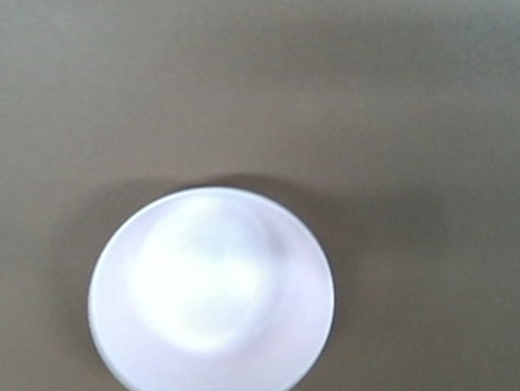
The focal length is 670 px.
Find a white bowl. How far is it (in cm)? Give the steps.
Pixel: (212, 285)
Edge pixels: (88, 302), (333, 302)
Apparent span = 333 - 88 = 245 px
Real span: about 12.4 cm
Distance from the camera = focal length * real span / apparent span = 670 * 12.4 / 245 = 33.9 cm
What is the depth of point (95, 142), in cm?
34.5
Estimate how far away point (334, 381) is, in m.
0.381
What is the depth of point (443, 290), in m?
0.369
